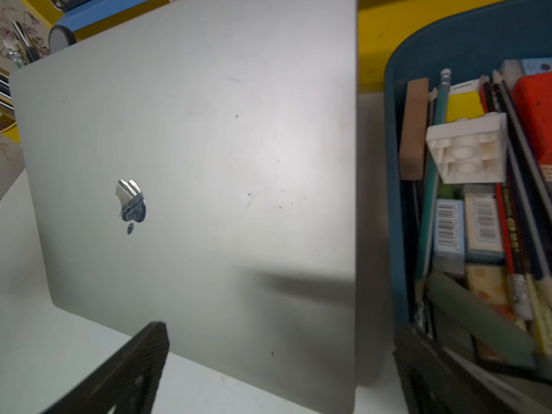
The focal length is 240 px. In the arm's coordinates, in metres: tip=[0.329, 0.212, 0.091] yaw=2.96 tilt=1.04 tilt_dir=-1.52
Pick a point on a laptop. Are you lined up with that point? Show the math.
Laptop: at (186, 122)
Spot straight below the gripper: (301, 339)
Offset right in the image ≈ -0.045 m
Offset up in the image ≈ 0.100 m
Image right, in the arm's axes = (cos(yaw), sin(yaw)) = (cos(2.96), sin(2.96)) = (-0.984, 0.181)
Image up, in the arm's axes = (-sin(yaw), cos(yaw)) = (-0.181, -0.984)
Move = offset right × image right + offset up × image up = -0.045 × (-0.984, 0.181) + 0.100 × (-0.181, -0.984) = (0.026, -0.107) m
Goal = tip + move = (0.329, 0.212) + (0.026, -0.107) = (0.355, 0.105) m
Distance to move = √(0.026² + (-0.107)²) = 0.110 m
Lined up (within 0.02 m)? 0.110 ≥ 0.02, so no
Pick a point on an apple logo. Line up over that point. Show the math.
Apple logo: at (129, 193)
Spot straight below the gripper: (301, 339)
Offset right in the image ≈ -0.107 m
Offset up in the image ≈ 0.081 m
Image right, in the arm's axes = (cos(yaw), sin(yaw)) = (cos(2.96), sin(2.96)) = (-0.984, 0.181)
Image up, in the arm's axes = (-sin(yaw), cos(yaw)) = (-0.181, -0.984)
Move = offset right × image right + offset up × image up = -0.107 × (-0.984, 0.181) + 0.081 × (-0.181, -0.984) = (0.091, -0.099) m
Goal = tip + move = (0.329, 0.212) + (0.091, -0.099) = (0.420, 0.113) m
Distance to move = √(0.091² + (-0.099)²) = 0.134 m
Lined up to begin with (within 0.02 m)? 0.134 ≥ 0.02, so no
